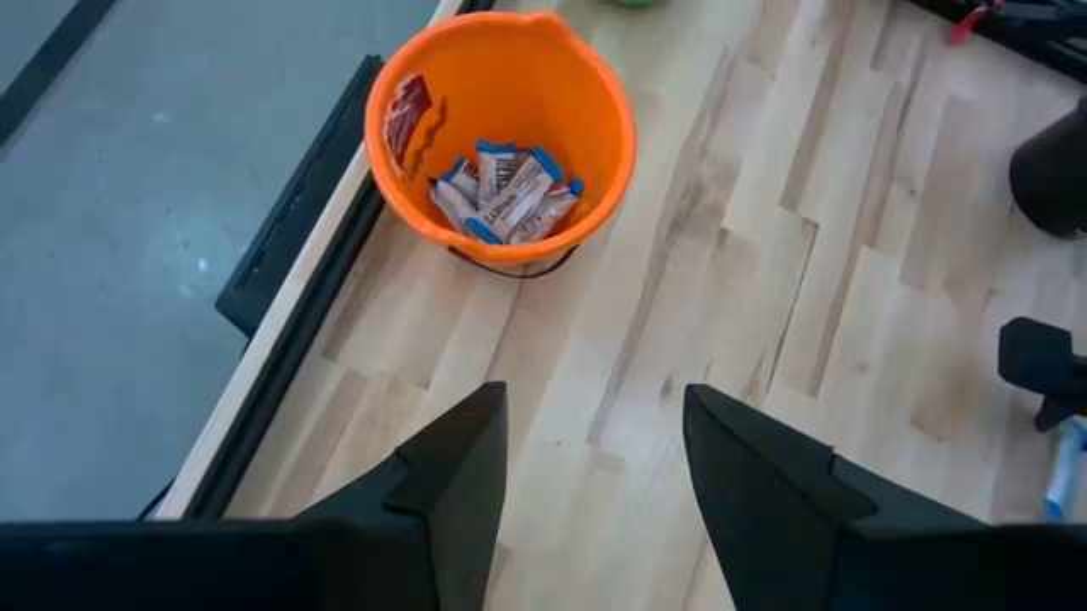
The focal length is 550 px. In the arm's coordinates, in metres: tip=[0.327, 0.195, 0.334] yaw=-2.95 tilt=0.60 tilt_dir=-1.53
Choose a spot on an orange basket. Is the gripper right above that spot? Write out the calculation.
Orange basket: at (496, 77)
Where the gripper would land: (522, 437)
Error right in the image ≈ -0.024 m
Error up in the image ≈ 0.254 m
Image right, in the arm's axes = (cos(yaw), sin(yaw)) = (cos(-2.95), sin(-2.95)) = (-0.982, -0.190)
Image up, in the arm's axes = (-sin(yaw), cos(yaw)) = (0.190, -0.982)
Move = error right × image right + error up × image up = -0.024 × (-0.982, -0.190) + 0.254 × (0.190, -0.982) = (0.072, -0.245) m
Goal = tip + move = (0.327, 0.195) + (0.072, -0.245) = (0.399, -0.050) m
Distance to move = √(0.072² + (-0.245)²) = 0.255 m
Lined up (within 0.02 m)? 0.255 ≥ 0.02, so no
